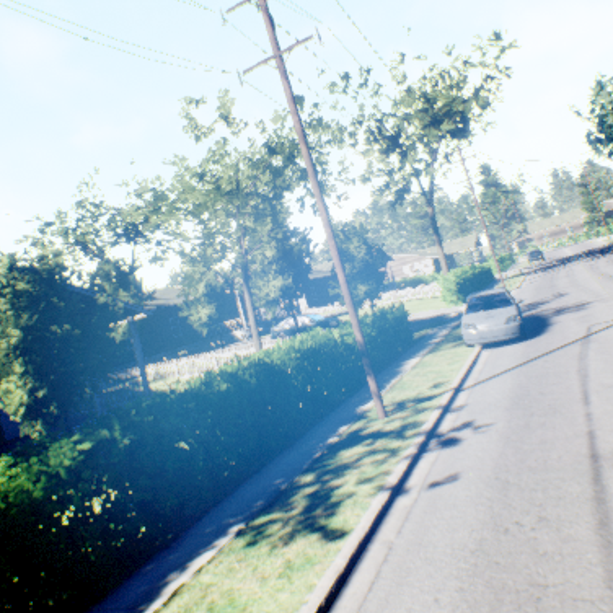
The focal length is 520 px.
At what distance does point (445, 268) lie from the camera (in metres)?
47.6

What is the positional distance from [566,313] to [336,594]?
16.9 metres

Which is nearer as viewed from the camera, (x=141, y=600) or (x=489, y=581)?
(x=489, y=581)

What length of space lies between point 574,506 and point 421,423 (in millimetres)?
4637

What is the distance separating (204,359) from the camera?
95.6ft

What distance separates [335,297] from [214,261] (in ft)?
167

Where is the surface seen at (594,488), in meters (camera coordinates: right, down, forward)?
(3.39, 2.08, 6.56)

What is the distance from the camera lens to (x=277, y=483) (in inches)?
386

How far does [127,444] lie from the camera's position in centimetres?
837

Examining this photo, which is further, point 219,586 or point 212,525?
point 212,525

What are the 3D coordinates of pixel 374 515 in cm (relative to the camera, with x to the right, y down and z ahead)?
(88, 267, 733)

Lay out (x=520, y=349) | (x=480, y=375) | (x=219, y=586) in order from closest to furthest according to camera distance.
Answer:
(x=219, y=586) < (x=480, y=375) < (x=520, y=349)

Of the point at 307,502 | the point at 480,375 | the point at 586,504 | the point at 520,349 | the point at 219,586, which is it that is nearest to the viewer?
the point at 586,504

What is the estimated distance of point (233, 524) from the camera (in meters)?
8.51

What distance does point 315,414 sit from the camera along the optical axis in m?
13.7

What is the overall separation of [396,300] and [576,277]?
21371mm

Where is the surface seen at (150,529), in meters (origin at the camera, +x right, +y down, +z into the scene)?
(-2.32, 3.23, 8.35)

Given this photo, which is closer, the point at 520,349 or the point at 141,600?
the point at 141,600

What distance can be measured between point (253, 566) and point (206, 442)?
4.31 m

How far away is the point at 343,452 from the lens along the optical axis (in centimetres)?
1047

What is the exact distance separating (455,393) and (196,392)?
6.25m

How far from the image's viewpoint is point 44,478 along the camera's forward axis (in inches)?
279

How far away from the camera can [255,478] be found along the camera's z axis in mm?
10484
